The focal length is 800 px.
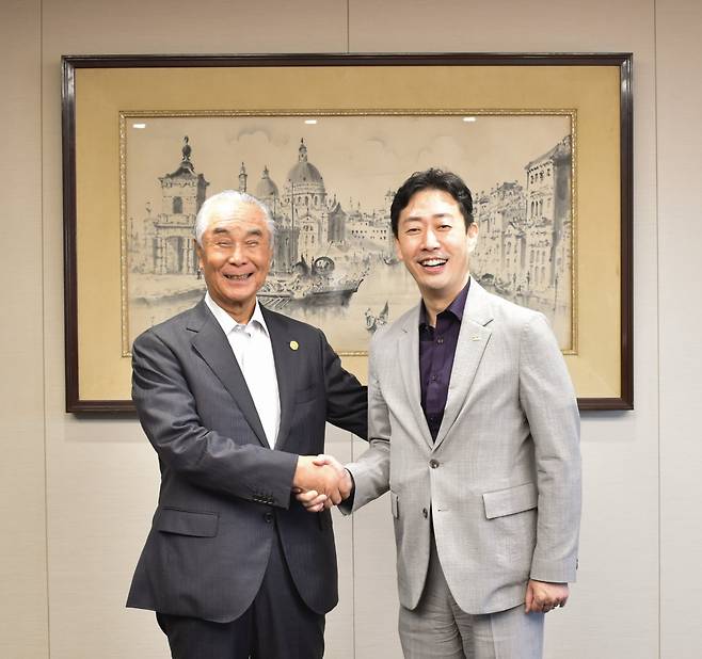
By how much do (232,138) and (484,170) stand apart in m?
0.88

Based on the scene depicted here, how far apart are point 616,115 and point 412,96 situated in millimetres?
703

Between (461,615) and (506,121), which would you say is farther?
(506,121)

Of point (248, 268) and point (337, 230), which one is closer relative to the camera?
point (248, 268)

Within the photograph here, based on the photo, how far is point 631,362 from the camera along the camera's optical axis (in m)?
2.75

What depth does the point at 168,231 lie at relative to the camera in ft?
9.12

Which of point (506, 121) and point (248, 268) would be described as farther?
point (506, 121)

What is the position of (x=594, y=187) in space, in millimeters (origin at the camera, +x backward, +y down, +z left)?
(-2762, -491, -841)

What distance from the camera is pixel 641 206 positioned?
110 inches

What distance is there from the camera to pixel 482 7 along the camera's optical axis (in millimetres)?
2771

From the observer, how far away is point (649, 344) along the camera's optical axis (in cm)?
280

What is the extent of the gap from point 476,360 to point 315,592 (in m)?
0.69

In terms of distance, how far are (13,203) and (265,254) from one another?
125cm

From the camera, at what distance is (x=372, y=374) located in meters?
2.07

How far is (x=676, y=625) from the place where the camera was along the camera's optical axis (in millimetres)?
2828

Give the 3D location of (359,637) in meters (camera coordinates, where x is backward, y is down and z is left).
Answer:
(-2.83, 1.09, -0.03)

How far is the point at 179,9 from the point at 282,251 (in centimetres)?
91

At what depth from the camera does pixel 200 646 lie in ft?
6.14

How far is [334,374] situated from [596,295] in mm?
1107

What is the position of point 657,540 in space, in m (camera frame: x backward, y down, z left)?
(-2.82, 0.74, -1.08)

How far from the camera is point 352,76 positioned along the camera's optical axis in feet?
9.01
